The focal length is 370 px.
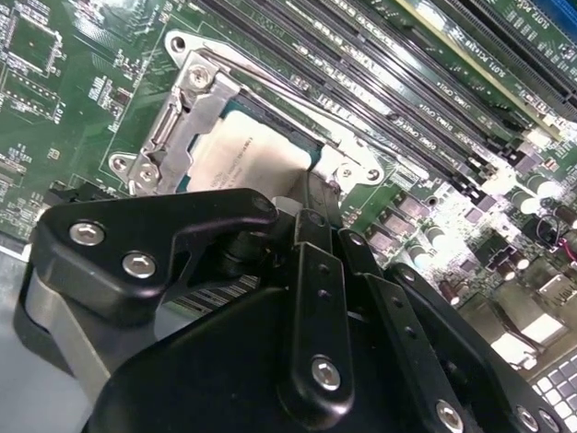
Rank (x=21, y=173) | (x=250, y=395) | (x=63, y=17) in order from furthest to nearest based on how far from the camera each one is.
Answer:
1. (x=21, y=173)
2. (x=63, y=17)
3. (x=250, y=395)

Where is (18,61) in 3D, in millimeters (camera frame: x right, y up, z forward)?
(-104, 60, 138)

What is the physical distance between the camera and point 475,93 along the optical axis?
0.146 metres

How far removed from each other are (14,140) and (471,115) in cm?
19.2

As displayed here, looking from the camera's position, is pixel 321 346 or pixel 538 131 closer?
pixel 321 346

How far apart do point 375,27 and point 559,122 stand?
91 millimetres

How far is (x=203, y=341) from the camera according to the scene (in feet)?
0.224

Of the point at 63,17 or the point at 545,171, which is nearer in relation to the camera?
the point at 63,17

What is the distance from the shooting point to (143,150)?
0.492 feet

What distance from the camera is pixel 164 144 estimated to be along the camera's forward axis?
14.9 centimetres

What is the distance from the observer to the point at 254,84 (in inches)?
5.57

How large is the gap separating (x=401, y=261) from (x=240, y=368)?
13.8 centimetres

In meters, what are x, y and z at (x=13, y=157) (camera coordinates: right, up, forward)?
(-0.120, 0.025, 0.156)

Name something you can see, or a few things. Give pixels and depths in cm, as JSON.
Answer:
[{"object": "metal-framed socket", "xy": [191, 98], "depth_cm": 14.2}, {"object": "cpu", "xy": [243, 160], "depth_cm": 15.1}]

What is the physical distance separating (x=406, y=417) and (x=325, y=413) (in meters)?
0.018

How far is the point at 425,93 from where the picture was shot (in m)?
0.146

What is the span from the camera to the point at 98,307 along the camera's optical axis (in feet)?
0.225

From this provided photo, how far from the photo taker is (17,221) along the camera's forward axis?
0.559 ft
